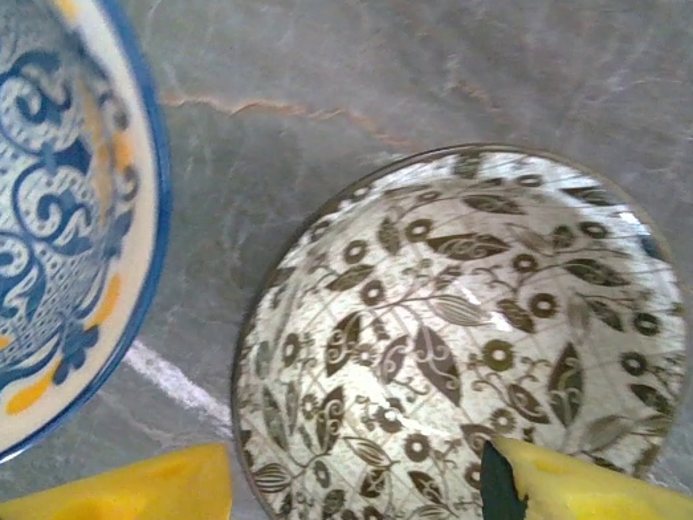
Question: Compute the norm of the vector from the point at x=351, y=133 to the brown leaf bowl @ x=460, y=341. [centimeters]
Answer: 7.7 cm

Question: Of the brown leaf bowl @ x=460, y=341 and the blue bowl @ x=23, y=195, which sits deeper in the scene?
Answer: The brown leaf bowl

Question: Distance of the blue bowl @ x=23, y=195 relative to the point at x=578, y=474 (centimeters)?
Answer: 13.5 cm

